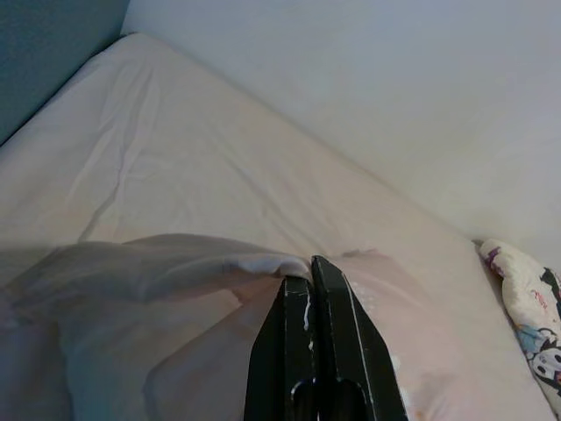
<question>depth check: the point at 109,31 vs the point at 352,309, which is farther</question>
<answer>The farther one is the point at 109,31.</answer>
<question>i need the depth for the point at 39,187
Use m.</question>
<answer>It's roughly 0.400 m from the lens.</answer>
<question>What's the distance to the point at 284,123 from the camera position in m?</question>
<answer>It's 0.878 m away.</answer>
<question>what's the gap in depth from the point at 274,336 to the point at 234,118
Use m.</question>
<answer>It's 0.682 m deeper.</answer>
